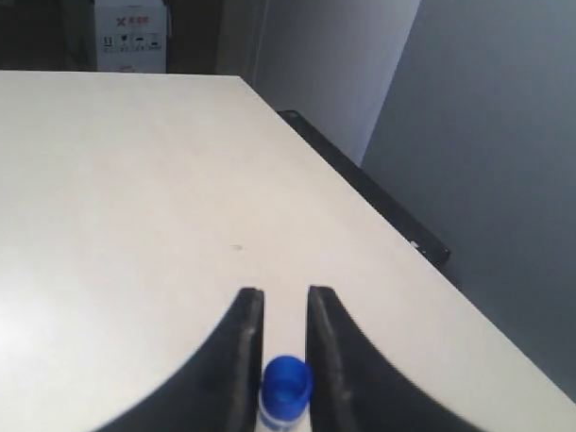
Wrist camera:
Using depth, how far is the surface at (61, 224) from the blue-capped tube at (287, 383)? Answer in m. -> approx 0.386 meters
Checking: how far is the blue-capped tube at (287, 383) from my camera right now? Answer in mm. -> Depth: 104 millimeters.
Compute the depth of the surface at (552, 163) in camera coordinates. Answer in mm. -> It's about 688 millimeters away.
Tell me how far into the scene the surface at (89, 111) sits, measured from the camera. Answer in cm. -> Roughly 60.3 centimeters from the viewpoint.
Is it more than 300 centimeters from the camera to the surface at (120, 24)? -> No.
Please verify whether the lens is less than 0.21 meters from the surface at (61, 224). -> No.
